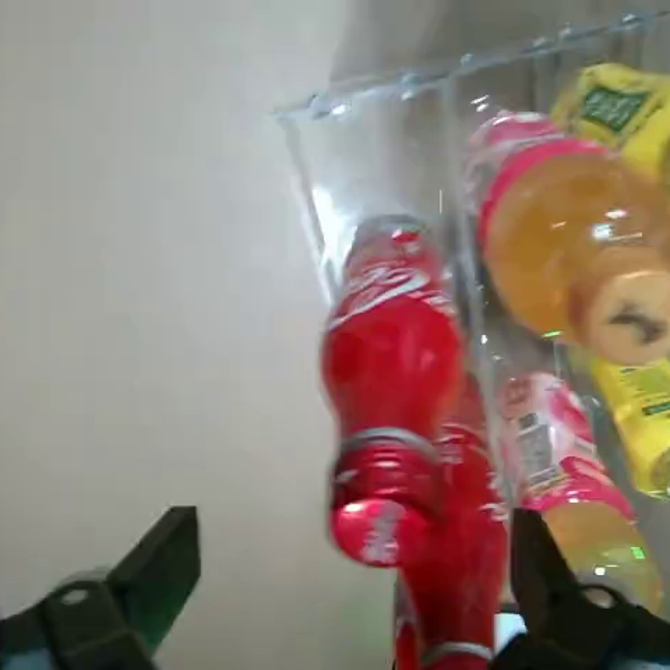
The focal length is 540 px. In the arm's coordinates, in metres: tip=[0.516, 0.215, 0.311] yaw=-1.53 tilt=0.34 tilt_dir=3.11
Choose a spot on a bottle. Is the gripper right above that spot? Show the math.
Bottle: at (578, 237)
Spot straight below the gripper: (392, 230)
Error right in the image ≈ 0.065 m
Error up in the image ≈ 0.070 m
Image right, in the arm's axes = (cos(yaw), sin(yaw)) = (cos(-1.53), sin(-1.53)) = (0.041, -0.999)
Image up, in the arm's axes = (-sin(yaw), cos(yaw)) = (0.999, 0.041)
Move = error right × image right + error up × image up = 0.065 × (0.041, -0.999) + 0.070 × (0.999, 0.041) = (0.073, -0.062) m
Goal = tip + move = (0.516, 0.215) + (0.073, -0.062) = (0.589, 0.153) m
Distance to move = √(0.073² + (-0.062)²) = 0.096 m
Lined up (within 0.02 m)? 0.096 ≥ 0.02, so no
